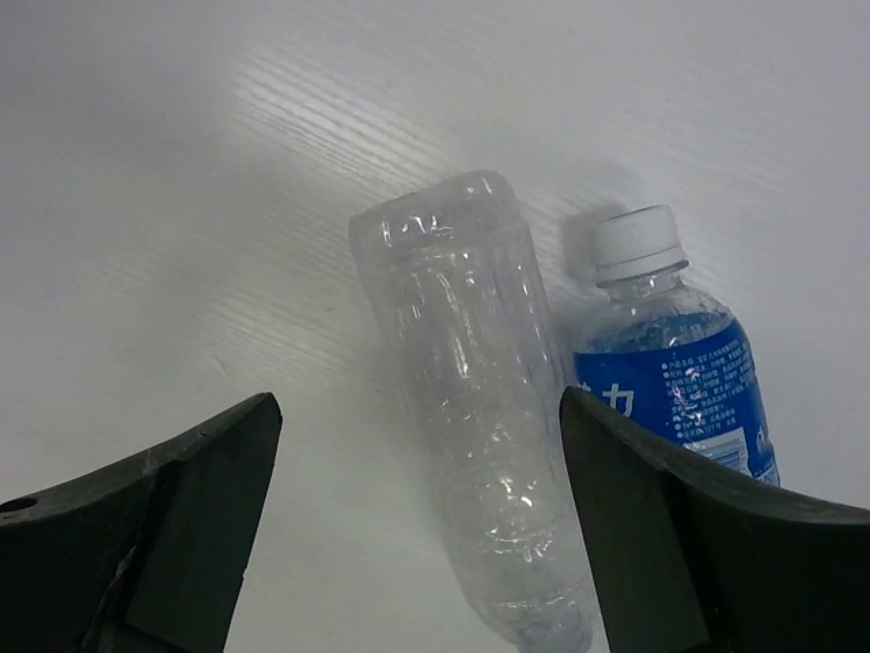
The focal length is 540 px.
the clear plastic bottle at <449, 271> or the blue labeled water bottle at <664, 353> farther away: clear plastic bottle
